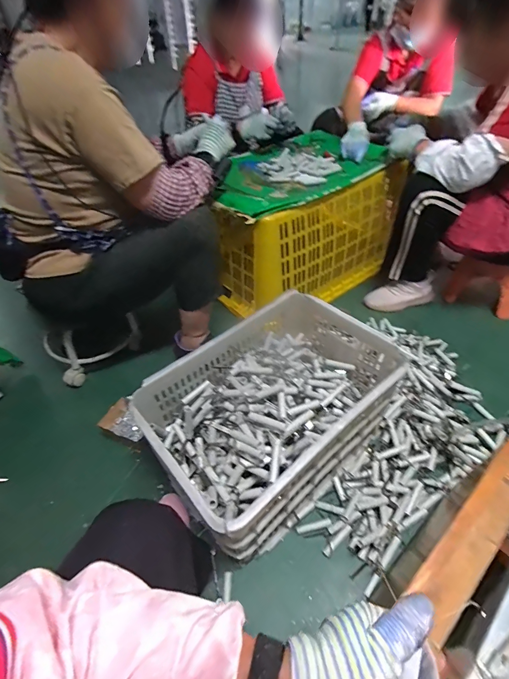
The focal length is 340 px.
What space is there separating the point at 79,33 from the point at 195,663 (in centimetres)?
111.4

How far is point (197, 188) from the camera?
2.685 ft

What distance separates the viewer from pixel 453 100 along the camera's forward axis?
1464mm

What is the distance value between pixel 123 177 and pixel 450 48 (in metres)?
1.53

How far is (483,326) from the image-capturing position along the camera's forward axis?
3.925 feet

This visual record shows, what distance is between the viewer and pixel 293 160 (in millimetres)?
1223

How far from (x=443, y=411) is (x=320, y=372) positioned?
1.133 feet

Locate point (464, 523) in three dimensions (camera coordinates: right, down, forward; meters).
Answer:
(0.298, 0.261, 0.482)

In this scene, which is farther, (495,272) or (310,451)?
(495,272)

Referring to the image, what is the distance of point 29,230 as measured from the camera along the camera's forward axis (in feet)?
2.60

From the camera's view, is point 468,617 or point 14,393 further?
point 14,393

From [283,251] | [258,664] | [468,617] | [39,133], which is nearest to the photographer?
[258,664]

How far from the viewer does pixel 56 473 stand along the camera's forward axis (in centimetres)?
89.9

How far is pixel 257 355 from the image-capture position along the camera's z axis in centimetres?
84.5

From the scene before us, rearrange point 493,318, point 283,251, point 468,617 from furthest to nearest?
point 493,318
point 283,251
point 468,617

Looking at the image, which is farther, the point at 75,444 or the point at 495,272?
the point at 495,272

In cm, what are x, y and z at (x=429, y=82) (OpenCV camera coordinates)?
(76.2, -111.8, 147.7)

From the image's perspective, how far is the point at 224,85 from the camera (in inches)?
56.88

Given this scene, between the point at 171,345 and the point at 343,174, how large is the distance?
86.1cm

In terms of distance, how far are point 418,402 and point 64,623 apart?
86.6 centimetres

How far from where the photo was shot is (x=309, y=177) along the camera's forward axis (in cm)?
116.1

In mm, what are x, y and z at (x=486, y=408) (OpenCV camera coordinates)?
(656, 194, 959)

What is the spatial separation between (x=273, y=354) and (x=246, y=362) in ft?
0.33
